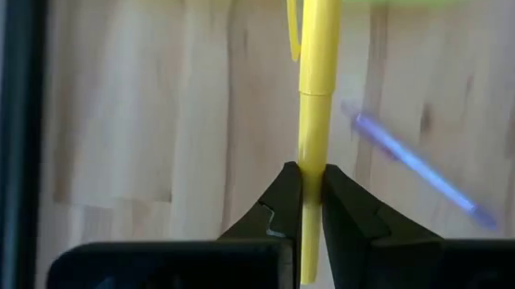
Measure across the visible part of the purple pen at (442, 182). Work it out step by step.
True span ≈ 14.6 cm
Opposite edges: (342, 106), (497, 224)
Apparent span = sqrt((497 - 342)^2 + (224 - 106)^2) = 195 px
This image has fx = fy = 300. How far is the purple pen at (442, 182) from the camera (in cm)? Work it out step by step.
Distance from the camera = focal length * true span / apparent span = 300 * 14.6 / 195 = 22.5 cm
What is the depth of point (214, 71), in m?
0.21
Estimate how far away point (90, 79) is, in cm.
21.5
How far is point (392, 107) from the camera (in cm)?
21.6
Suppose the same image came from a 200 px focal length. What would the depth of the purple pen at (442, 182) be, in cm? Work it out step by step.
Distance from the camera = focal length * true span / apparent span = 200 * 14.6 / 195 = 15.0 cm
